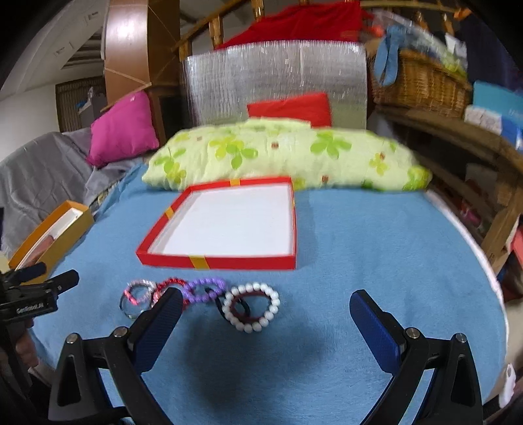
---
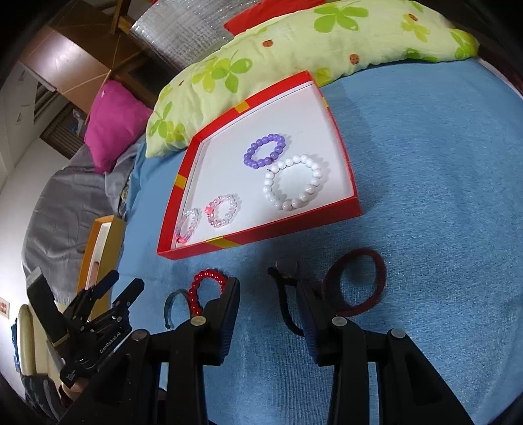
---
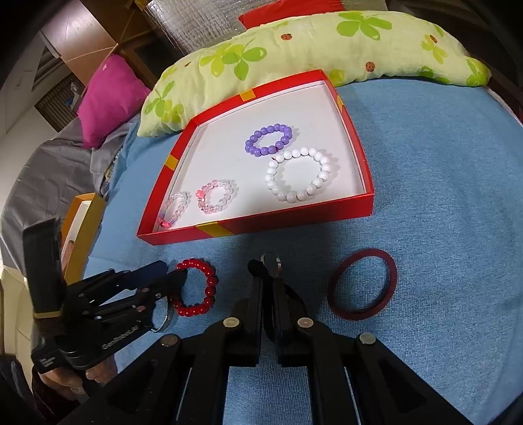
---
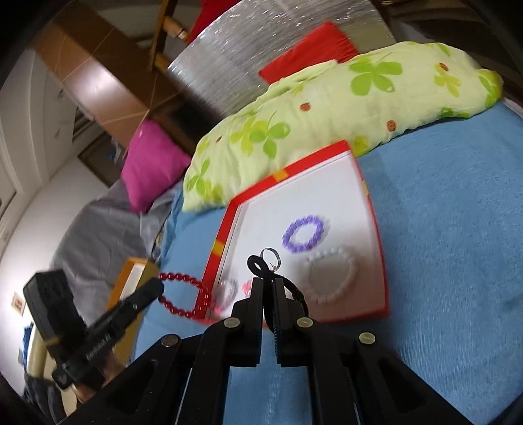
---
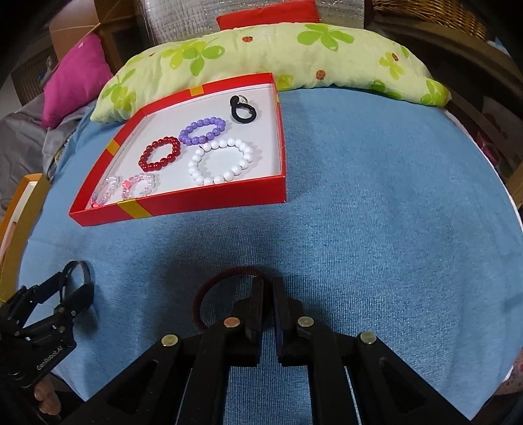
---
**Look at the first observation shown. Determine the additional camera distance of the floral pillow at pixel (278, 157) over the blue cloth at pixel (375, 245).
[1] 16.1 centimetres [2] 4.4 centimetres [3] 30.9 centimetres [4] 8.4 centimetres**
[1] 16.1 centimetres

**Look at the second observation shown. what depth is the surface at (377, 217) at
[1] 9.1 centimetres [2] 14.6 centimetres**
[2] 14.6 centimetres

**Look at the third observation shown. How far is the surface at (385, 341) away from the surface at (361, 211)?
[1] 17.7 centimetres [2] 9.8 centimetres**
[2] 9.8 centimetres

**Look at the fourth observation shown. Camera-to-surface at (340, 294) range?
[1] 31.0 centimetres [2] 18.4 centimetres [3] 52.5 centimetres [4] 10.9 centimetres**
[2] 18.4 centimetres

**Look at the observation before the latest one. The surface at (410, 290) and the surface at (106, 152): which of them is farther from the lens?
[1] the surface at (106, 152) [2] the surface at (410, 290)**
[1] the surface at (106, 152)

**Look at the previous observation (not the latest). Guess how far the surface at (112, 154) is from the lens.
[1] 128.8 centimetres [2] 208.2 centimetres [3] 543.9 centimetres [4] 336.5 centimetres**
[4] 336.5 centimetres

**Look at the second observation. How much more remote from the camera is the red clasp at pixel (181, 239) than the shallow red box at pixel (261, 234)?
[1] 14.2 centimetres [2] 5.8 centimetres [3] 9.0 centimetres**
[3] 9.0 centimetres

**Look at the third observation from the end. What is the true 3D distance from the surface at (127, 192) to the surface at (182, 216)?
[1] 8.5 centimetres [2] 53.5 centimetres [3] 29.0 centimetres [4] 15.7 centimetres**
[3] 29.0 centimetres

